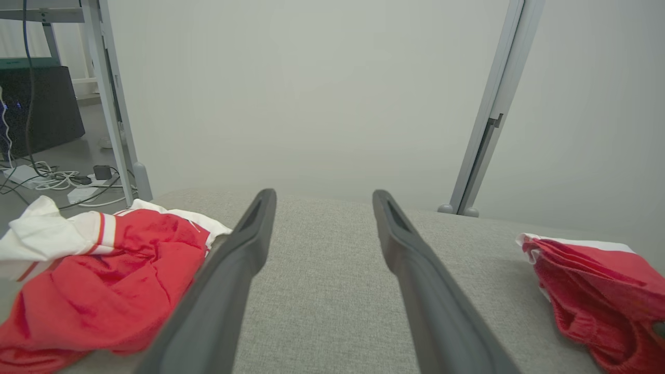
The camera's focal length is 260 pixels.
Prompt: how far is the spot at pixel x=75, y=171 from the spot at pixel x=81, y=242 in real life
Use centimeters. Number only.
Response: 137.7

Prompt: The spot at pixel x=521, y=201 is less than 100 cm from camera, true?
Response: Yes

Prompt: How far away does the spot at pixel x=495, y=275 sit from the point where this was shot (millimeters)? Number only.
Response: 288

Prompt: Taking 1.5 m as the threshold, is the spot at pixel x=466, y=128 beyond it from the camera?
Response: No

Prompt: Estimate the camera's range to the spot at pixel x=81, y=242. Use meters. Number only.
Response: 0.211

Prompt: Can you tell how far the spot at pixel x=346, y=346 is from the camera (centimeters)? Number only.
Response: 20.5

